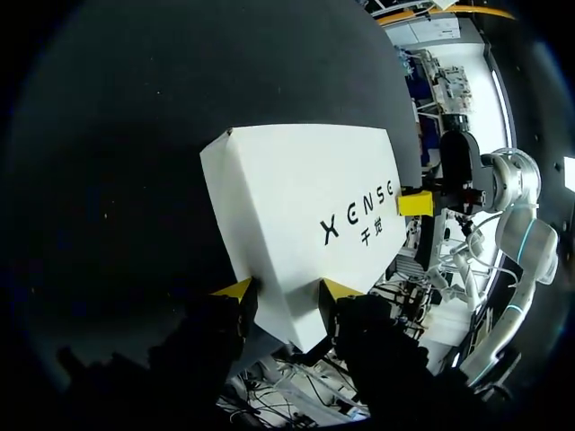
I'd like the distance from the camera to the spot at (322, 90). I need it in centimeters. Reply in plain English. The distance between the camera and the spot at (322, 90) comes out to 17.3 cm.
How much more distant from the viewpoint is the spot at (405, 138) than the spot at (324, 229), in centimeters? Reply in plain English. With the spot at (324, 229) set to zero depth, the spot at (405, 138) sits at 26.9 cm.
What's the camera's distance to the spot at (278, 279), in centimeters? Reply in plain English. Relative to the camera, the spot at (278, 279) sits at a depth of 8.9 cm.
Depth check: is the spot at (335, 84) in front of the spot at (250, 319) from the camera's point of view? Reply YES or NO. NO
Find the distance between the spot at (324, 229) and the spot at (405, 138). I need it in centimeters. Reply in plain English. The 3D distance between the spot at (324, 229) and the spot at (405, 138) comes to 42.1 cm.
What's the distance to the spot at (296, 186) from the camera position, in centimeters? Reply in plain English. The distance between the lens and the spot at (296, 186) is 9.7 cm.
